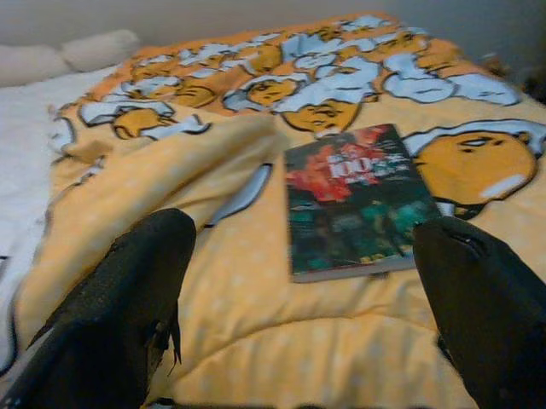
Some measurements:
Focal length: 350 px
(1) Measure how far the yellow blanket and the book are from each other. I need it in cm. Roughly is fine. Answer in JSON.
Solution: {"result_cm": 15}
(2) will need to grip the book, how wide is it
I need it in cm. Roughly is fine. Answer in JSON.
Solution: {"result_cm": 14}
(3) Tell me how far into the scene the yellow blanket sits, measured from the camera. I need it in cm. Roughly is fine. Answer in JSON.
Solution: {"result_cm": 30}
